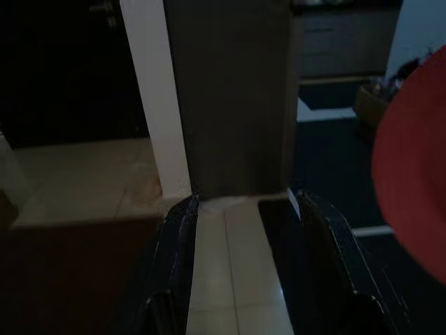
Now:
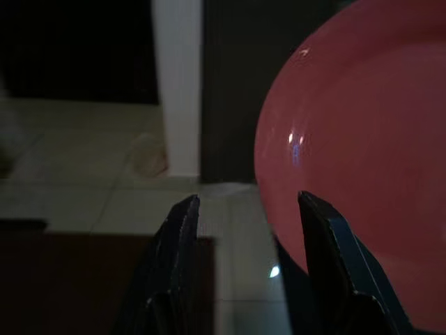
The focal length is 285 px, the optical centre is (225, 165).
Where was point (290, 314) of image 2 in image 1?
[291, 313]
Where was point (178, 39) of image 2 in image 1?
[152, 73]
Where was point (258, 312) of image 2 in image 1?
[259, 315]
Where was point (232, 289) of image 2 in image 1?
[232, 297]
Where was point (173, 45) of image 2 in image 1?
[148, 79]
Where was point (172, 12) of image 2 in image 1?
[143, 50]
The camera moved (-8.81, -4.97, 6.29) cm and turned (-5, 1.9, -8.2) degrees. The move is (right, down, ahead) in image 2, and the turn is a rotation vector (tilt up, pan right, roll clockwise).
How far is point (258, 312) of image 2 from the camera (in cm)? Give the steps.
Match in image 1: (259, 315)
Lens distortion: small
Without the rotation = (259, 315) rotated by (5, -1.9, 8.2) degrees = (229, 287)
Disparity in x = 229 − 258 = -29 px
Pixels from centre = 229 − 225 = 4 px
Depth = (focal length × move right − pixels from centre × move ahead) ÷ disparity = (285 × (-8.81) − 4 × 6.29) ÷ (-29) = (-2510.85 − 25.16) ÷ (-29) = -2536.01 ÷ (-29) = 87.4 cm
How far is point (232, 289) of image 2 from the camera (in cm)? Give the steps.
Match in image 1: (232, 297)
Lens distortion: small
Without the rotation = (232, 297) rotated by (5, -1.9, 8.2) degrees = (206, 267)
Disparity in x = 206 − 232 = -26 px
Pixels from centre = 206 − 225 = -19 px
Depth = (focal length × move right − pixels from centre × move ahead) ÷ disparity = (285 × (-8.81) − (-19) × 6.29) ÷ (-26) = (-2510.85 − (-119.51)) ÷ (-26) = -2391.34 ÷ (-26) = 92.0 cm
